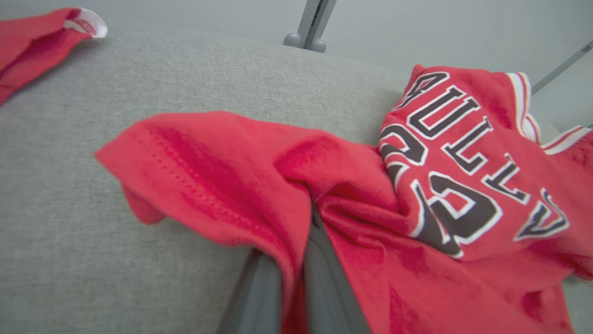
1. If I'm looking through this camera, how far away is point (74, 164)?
4.3 inches
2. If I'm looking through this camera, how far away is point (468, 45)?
26.6 inches
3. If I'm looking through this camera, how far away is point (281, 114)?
6.9 inches
